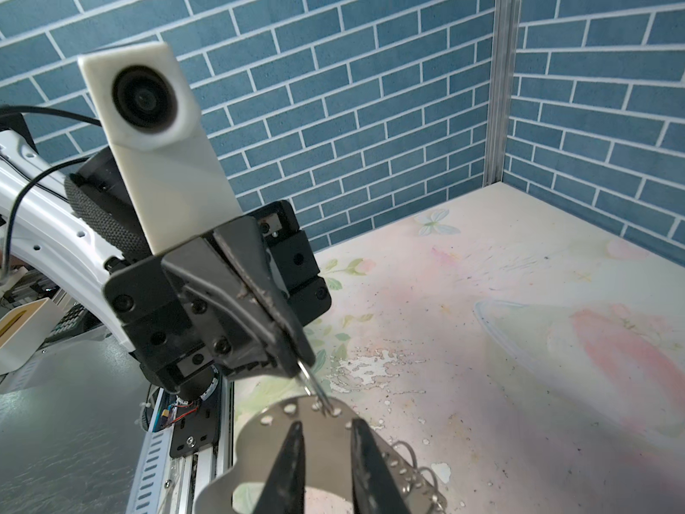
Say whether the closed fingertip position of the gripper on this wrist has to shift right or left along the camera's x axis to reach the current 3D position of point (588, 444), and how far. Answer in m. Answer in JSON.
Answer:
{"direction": "right", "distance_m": 0.269}

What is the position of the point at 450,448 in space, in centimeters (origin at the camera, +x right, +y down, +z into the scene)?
(12.5, 21.0, 34.0)

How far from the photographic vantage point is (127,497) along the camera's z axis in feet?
1.179

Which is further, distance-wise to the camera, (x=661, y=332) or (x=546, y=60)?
(x=546, y=60)

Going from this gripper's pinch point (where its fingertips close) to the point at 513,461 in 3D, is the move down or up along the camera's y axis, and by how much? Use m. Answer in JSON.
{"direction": "down", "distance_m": 0.154}

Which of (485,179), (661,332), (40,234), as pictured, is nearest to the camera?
(40,234)

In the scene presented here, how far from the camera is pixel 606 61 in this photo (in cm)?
50.8

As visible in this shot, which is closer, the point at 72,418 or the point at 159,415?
the point at 159,415

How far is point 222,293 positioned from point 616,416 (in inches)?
17.58

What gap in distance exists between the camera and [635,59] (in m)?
0.470

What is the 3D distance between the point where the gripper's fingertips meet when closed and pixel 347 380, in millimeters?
360

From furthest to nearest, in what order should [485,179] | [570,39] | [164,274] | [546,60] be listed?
[485,179]
[546,60]
[570,39]
[164,274]

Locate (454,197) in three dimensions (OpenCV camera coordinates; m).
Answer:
(0.305, -0.151, 0.826)

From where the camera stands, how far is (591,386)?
0.363 metres

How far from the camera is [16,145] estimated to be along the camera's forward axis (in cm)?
24.3

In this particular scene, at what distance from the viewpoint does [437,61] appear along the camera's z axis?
64.1cm

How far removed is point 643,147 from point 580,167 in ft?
0.348

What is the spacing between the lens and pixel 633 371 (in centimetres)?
36.8

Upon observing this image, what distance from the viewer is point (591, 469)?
30.3 centimetres

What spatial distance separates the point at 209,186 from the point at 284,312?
76mm

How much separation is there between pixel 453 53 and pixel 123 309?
0.750 m

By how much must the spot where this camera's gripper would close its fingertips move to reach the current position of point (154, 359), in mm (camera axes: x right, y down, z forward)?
(-76, -12, 29)

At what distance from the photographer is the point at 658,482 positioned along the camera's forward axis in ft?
0.941

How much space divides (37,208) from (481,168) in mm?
869

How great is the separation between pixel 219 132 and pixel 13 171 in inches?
15.13

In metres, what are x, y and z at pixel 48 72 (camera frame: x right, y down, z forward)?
(-0.481, -0.282, 0.455)

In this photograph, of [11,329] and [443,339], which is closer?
[443,339]
